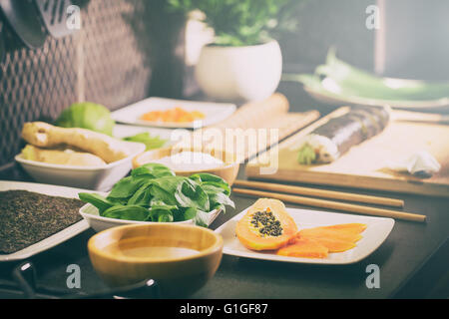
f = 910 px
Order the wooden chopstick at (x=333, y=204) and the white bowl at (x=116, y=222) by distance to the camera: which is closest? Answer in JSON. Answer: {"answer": "white bowl"}
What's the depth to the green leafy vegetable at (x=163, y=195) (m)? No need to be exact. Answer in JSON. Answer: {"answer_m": 0.92}
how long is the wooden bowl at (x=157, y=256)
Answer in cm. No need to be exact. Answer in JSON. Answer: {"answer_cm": 12}
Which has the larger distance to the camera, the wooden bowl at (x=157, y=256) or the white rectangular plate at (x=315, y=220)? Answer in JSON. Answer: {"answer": "white rectangular plate"}
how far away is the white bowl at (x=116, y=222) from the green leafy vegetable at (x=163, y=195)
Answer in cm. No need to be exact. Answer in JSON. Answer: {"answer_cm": 5}
